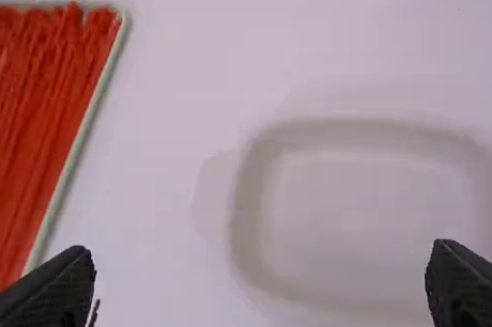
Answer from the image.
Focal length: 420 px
How far to the side of the end effector does the shallow white dish @ (371, 209) lie?
A: right 8.2 cm
B: left 8.2 cm
-> A
